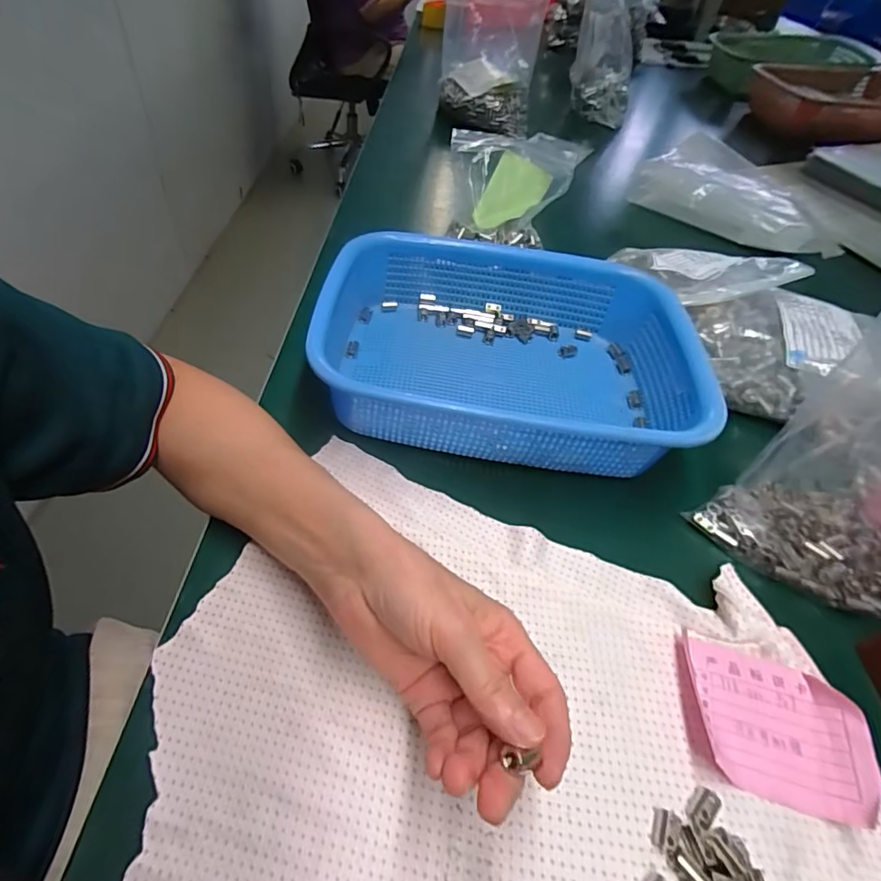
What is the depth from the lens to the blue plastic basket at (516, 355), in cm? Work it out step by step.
Edges: (305, 342), (728, 411)
Actual size across the view ≈ 34.4 cm
Size in the image = sqrt((728 - 305)^2 + (411 - 342)^2) = 429 px
Focal length ≈ 500 px
Depth = focal length * actual size / size in the image = 500 * 34.4 / 429 = 40.1 cm
